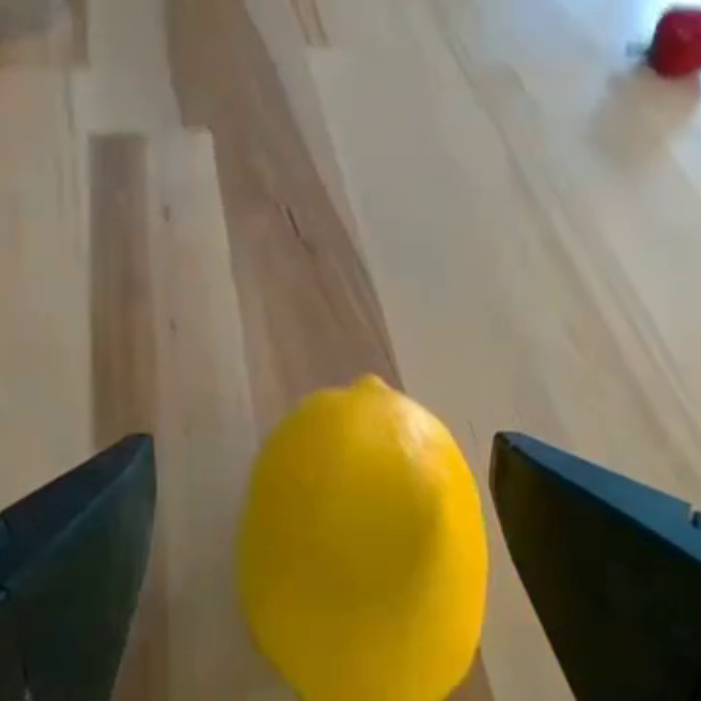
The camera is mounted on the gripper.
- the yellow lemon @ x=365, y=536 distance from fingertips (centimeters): 1.7
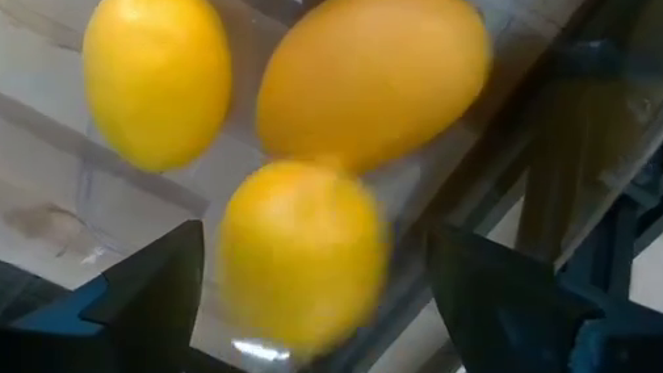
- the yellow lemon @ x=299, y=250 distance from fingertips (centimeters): 1.6
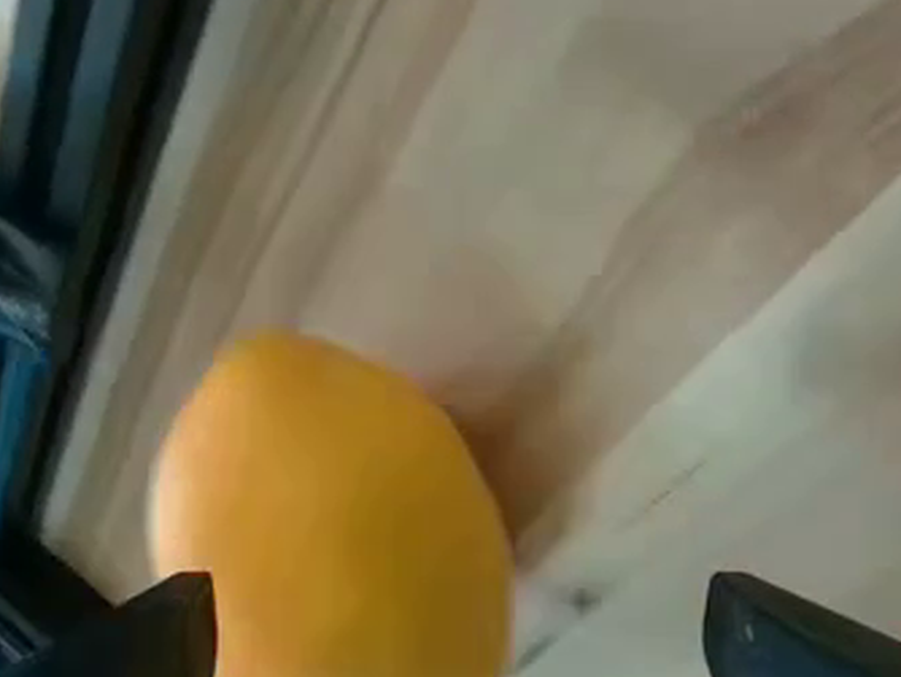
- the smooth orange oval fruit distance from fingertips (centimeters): 2.8
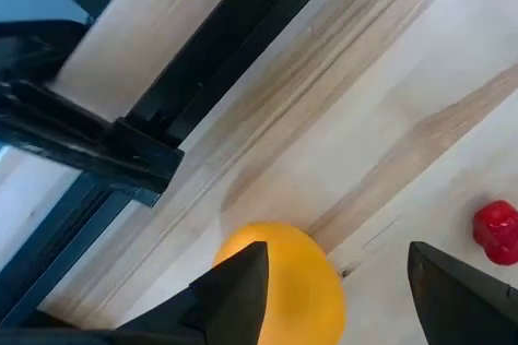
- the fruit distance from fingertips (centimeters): 4.3
